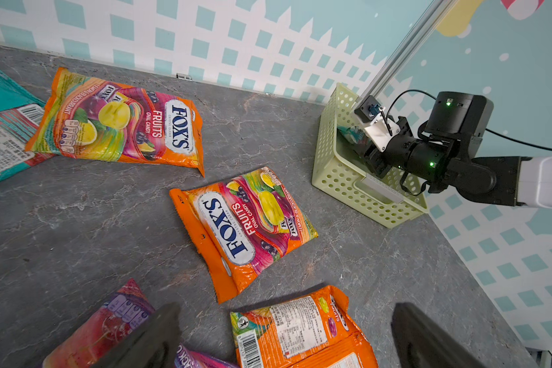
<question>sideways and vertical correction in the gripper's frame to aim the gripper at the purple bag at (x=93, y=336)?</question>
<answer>5.3 inches left and 2.6 inches down</answer>
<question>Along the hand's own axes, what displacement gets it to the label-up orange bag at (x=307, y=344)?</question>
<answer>1.0 inches right, 6.1 inches down and 3.2 inches forward</answer>
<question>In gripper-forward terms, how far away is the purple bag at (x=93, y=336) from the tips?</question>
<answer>approximately 1.3 inches</answer>
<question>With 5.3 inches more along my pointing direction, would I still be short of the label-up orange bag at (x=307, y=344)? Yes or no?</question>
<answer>no</answer>
